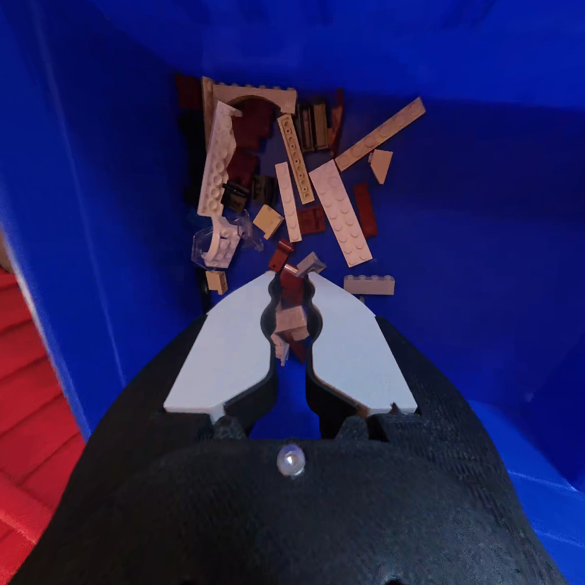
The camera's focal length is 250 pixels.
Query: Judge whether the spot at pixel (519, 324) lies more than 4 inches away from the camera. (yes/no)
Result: yes
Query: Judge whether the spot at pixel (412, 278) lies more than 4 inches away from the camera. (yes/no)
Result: yes
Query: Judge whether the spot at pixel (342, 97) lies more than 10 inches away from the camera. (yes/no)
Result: no
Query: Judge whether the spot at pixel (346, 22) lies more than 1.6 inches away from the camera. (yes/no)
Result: yes
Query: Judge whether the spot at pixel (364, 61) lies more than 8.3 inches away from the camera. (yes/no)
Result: no
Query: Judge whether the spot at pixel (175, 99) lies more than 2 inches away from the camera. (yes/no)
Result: yes
